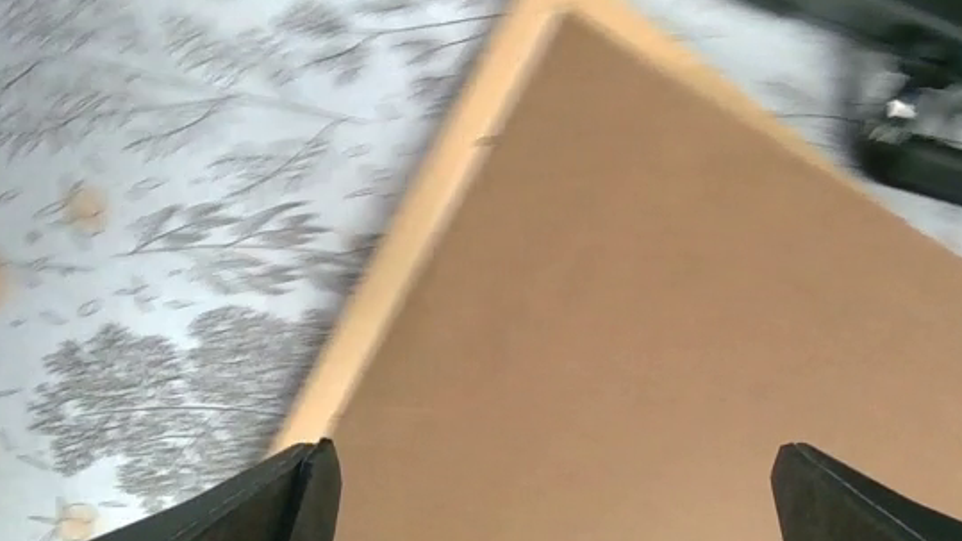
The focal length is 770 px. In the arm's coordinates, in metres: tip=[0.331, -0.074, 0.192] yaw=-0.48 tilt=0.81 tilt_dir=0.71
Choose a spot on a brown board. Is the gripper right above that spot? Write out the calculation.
Brown board: pixel (648, 306)
Where the gripper would land: (403, 348)
Gap right in the image: about 0.108 m
Gap up in the image: about 0.015 m
Image right, in the arm's axes = (cos(yaw), sin(yaw)) = (cos(-0.48), sin(-0.48)) = (0.887, -0.462)
Image up, in the arm's axes = (-sin(yaw), cos(yaw)) = (0.462, 0.887)
Move = gap right * image right + gap up * image up = 0.108 * (0.887, -0.462) + 0.015 * (0.462, 0.887) = (0.103, -0.037) m
Target = tip + move = (0.331, -0.074) + (0.103, -0.037) = (0.434, -0.111) m
Distance to move = sqrt(0.103^2 + (-0.037)^2) = 0.109 m
Lined up (within 0.02 m)? 0.109 >= 0.02, so no
